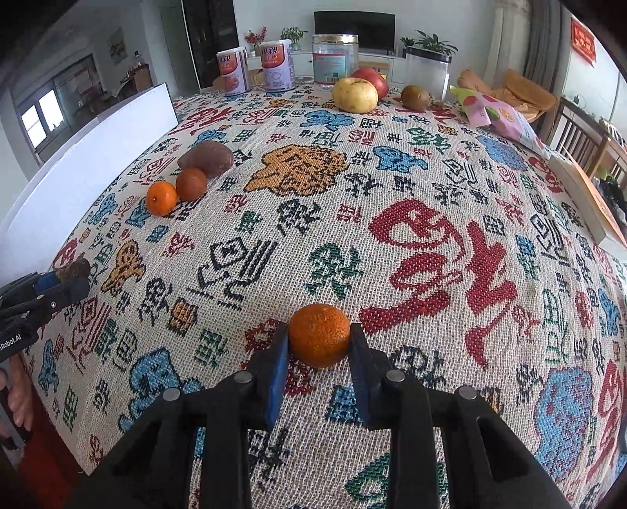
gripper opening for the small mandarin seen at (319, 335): 1.1 inches
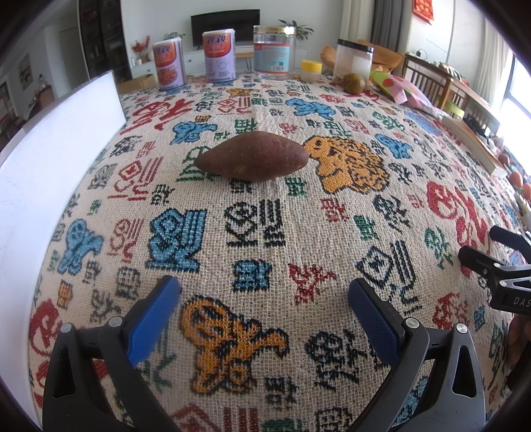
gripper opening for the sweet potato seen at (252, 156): 1.5 inches
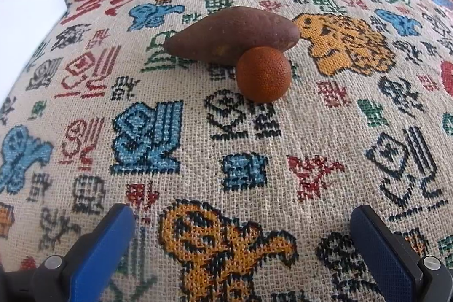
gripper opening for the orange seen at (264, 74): 1.2 inches
